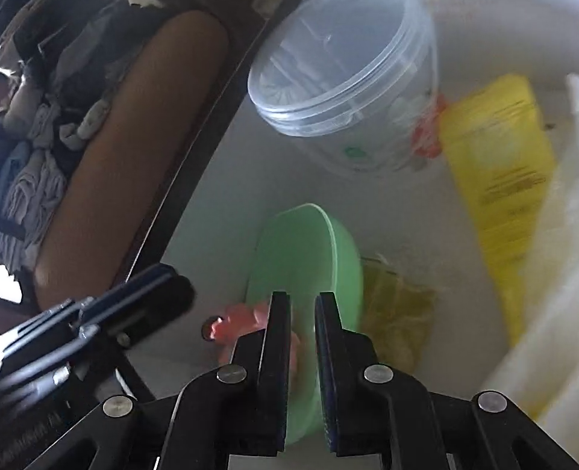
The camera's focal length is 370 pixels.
Seen from the camera, the spot at (96, 225) lies at a depth of 63.8 cm.
The range from the camera to the spot at (35, 410) is 8.5 cm.
From the lens, the spot at (185, 141) is about 70.5 cm away.
From the lens, the spot at (417, 51) is about 14.9 cm away.
